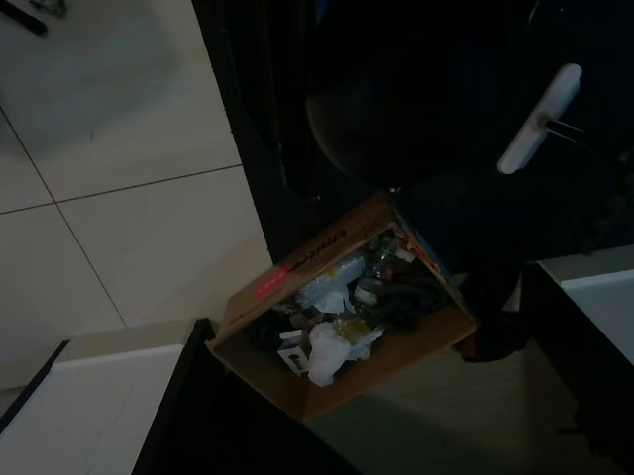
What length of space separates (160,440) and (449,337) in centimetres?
48.9

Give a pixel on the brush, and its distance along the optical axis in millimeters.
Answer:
[538, 119], 576 millimeters

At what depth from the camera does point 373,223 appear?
0.581 m

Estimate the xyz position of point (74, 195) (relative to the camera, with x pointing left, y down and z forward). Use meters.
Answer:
(0.438, -0.088, 0.688)

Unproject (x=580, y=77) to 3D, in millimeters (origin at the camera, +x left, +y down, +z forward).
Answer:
(-414, -264, 605)

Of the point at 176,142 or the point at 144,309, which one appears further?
the point at 144,309

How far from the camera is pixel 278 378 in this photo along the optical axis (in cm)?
75.0

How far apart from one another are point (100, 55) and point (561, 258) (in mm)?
880

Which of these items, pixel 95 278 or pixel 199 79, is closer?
pixel 199 79

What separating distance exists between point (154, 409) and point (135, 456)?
0.266 ft

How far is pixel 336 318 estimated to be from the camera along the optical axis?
67.9 cm

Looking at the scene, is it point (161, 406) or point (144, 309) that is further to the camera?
point (144, 309)

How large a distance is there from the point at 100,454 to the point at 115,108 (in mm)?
541

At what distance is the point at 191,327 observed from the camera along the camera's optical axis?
2.599 ft

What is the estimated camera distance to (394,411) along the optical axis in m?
0.911

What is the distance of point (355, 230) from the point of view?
60.9 centimetres

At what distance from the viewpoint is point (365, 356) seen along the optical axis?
0.730m

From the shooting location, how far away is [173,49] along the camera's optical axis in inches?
22.91
